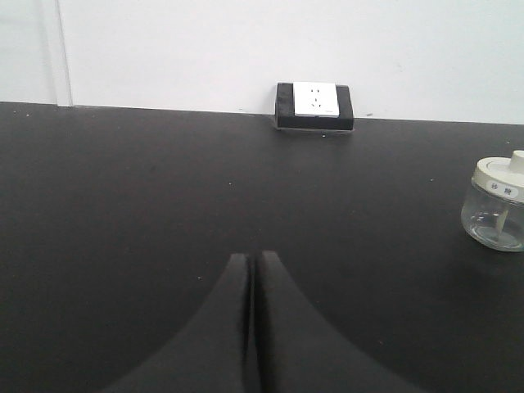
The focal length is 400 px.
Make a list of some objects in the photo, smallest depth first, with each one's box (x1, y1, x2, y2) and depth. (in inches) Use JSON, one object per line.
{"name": "clear glass jar", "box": [461, 179, 524, 251], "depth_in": 16.3}
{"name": "black white power socket", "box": [275, 83, 354, 131], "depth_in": 30.7}

